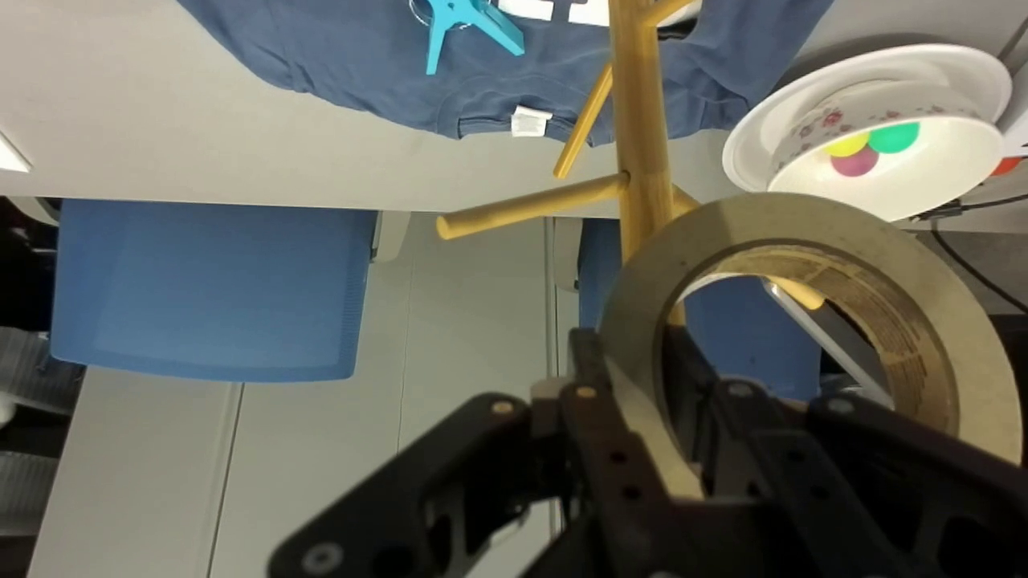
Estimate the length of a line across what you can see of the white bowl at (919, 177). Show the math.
True size ≈ 17.7 cm
Opposite edges: (795, 123), (991, 171)
Size in the image = √((991 - 795)² + (171 - 123)²) = 202 px
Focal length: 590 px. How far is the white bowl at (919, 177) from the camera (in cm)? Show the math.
Depth = focal length × true size / size in the image = 590 × 17.7 / 202 = 51.7 cm
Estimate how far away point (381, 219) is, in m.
0.951
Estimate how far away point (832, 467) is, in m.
0.095
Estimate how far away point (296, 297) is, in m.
0.979
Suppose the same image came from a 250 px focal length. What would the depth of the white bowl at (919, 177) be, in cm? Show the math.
Depth = focal length × true size / size in the image = 250 × 17.7 / 202 = 21.9 cm
